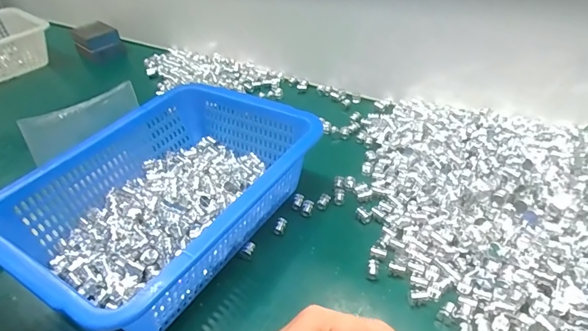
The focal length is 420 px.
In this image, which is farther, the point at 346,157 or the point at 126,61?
the point at 126,61

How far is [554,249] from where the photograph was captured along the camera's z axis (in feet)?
1.221

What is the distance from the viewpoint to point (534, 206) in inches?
15.96

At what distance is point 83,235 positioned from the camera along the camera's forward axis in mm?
440

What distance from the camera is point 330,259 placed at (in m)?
0.430

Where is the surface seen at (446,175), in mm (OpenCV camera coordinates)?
(171, 11, 469)

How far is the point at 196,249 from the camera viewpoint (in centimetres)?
32.6

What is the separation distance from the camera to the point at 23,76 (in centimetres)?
86.2

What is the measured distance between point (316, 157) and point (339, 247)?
15.8 cm

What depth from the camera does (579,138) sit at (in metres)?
0.458

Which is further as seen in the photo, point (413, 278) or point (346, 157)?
point (346, 157)

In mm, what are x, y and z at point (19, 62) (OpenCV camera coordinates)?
(-554, -209, 842)

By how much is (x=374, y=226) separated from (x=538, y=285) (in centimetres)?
16.0

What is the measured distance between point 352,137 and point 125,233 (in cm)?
32.0

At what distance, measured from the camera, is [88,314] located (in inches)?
11.20

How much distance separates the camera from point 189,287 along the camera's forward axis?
37.1cm

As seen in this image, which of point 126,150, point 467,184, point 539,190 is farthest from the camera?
point 126,150

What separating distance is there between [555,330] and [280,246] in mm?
254

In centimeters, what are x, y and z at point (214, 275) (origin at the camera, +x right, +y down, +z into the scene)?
(-7.8, 10.7, 40.6)

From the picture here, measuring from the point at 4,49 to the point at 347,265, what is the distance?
0.806m

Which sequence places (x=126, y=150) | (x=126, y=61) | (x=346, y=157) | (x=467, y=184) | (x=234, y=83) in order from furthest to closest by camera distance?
(x=126, y=61) > (x=234, y=83) > (x=346, y=157) > (x=126, y=150) > (x=467, y=184)

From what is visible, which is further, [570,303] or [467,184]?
[467,184]

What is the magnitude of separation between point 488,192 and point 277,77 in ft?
1.416
